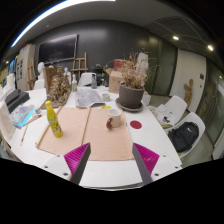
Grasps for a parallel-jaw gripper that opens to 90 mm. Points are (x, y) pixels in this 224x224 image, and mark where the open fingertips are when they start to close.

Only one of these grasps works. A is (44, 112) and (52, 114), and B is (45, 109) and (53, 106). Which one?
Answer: B

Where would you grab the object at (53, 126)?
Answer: [[42, 109], [54, 108]]

